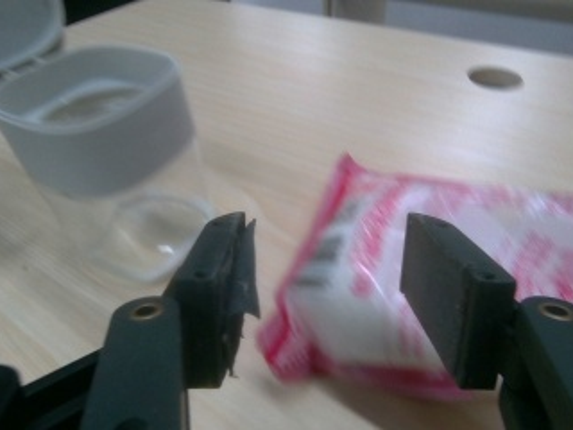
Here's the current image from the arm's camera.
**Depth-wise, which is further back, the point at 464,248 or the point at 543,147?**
The point at 543,147

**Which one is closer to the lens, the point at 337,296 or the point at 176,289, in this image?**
The point at 176,289

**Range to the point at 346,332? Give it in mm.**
153 mm

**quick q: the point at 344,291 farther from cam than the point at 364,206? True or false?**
False

